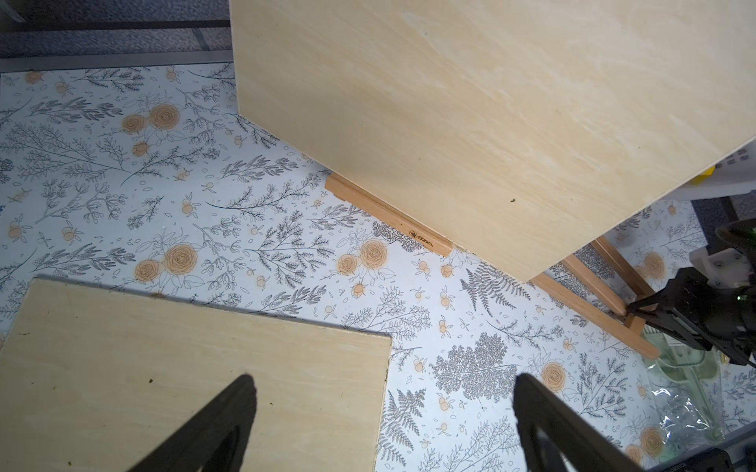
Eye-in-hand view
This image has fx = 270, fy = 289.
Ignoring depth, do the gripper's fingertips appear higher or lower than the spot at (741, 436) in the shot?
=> higher
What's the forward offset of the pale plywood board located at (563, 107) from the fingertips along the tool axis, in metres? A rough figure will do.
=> 0.18
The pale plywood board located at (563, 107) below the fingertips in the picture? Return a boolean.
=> false
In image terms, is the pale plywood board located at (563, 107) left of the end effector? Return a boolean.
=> false
